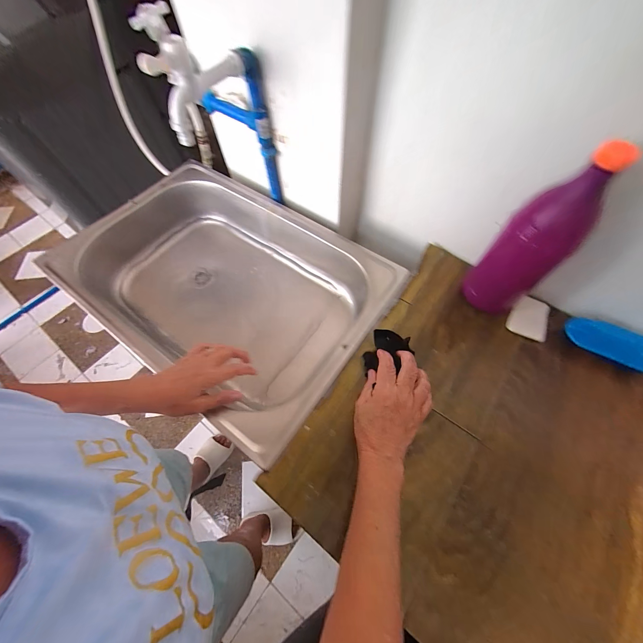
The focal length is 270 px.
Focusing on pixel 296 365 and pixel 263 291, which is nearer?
pixel 296 365

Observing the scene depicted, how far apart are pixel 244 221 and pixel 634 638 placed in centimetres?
86.0

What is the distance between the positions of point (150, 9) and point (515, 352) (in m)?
0.812

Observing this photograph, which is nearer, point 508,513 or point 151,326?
point 508,513

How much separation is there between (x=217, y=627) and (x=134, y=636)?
40.8 cm

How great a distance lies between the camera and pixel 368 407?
354 millimetres

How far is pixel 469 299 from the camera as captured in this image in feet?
1.526

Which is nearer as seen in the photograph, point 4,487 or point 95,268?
point 4,487

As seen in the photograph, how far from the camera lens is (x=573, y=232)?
321 mm

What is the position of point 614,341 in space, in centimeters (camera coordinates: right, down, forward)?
(42.6, 2.9, 39.7)

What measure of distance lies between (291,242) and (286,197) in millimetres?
93

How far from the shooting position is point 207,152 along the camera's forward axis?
0.710 m

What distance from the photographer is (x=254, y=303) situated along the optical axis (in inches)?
24.43

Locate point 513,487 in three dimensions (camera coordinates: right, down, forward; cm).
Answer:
(24.3, 21.0, 34.4)

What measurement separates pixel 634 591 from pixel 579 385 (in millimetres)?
228

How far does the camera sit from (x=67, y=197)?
2.756 feet

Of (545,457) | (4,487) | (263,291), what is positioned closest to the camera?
(4,487)

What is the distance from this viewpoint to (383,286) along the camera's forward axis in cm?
48.3

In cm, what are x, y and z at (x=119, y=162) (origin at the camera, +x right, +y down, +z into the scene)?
(-60.6, -47.7, 81.8)

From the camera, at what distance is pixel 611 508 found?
1.090 feet

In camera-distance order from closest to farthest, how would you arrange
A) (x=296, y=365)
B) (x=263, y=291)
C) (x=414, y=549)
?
(x=414, y=549) → (x=296, y=365) → (x=263, y=291)

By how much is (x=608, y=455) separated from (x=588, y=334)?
166mm

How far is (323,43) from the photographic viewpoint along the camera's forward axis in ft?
0.975
